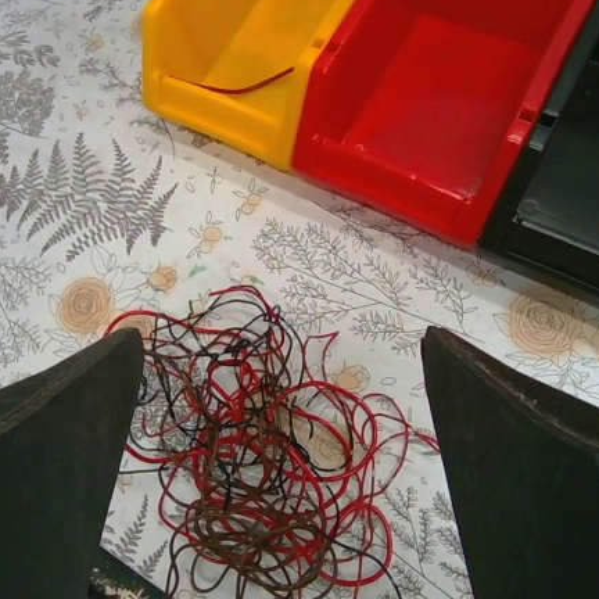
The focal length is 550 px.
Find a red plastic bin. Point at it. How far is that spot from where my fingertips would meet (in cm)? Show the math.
Where the fingertips would meet: pixel (281, 342), depth ~ 14.9 cm
Red plastic bin: pixel (434, 75), depth ~ 37.9 cm
Forward = object depth - fingertip depth = 37.9 - 14.9 = 23.0 cm
Right of the fingertips ~ 10.5 cm
Down from the fingertips ~ -15.7 cm
Straight-line distance = sqrt(forward**2 + right**2 + down**2) = sqrt(23.0**2 + 10.5**2 + (-15.7)**2) = 29.8 cm
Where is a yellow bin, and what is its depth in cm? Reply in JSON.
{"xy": [250, 9], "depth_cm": 42.2}
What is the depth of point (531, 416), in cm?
8.7
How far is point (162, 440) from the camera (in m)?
0.33
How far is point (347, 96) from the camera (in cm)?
34.6
